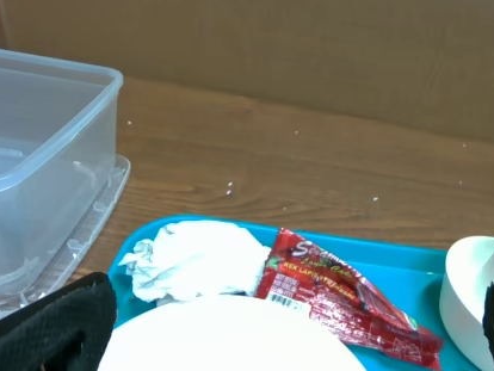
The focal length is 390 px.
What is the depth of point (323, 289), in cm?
28.0
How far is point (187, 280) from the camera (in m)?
0.259
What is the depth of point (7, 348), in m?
0.062
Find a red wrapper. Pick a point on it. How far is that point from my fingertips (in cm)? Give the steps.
Where the fingertips would meet: at (297, 294), depth ≈ 9.5 cm
Red wrapper: at (309, 282), depth ≈ 28.1 cm
Ahead = object depth − fingertip depth = 28.1 − 9.5 = 18.6 cm
Right of the fingertips ≈ 0.7 cm
Down from the fingertips ≈ 5.6 cm
Distance = √(ahead² + right² + down²) = √(18.6² + 0.7² + 5.6²) = 19.4 cm
